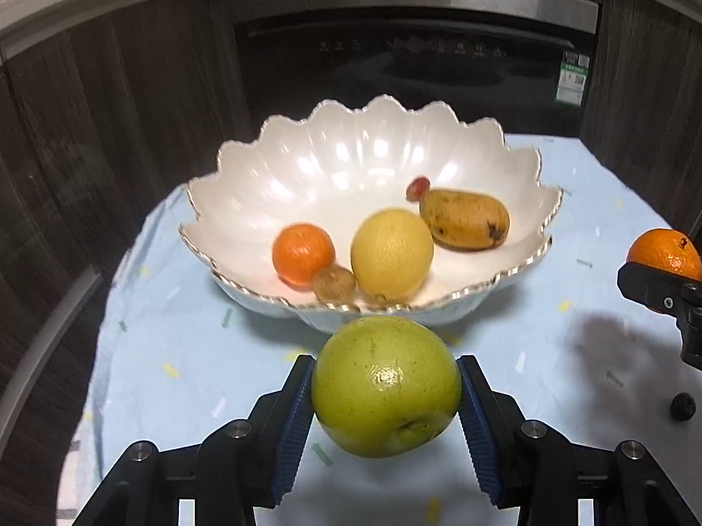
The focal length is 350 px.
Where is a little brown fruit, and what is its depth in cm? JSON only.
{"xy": [334, 282], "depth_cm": 21.5}
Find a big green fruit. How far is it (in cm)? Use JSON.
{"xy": [385, 386], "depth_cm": 8.9}
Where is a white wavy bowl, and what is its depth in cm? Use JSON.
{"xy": [367, 139], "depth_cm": 34.5}
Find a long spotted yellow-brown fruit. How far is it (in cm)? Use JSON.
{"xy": [466, 227], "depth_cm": 24.7}
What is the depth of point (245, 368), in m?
0.205
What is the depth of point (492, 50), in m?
0.412
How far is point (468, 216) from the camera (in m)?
0.247
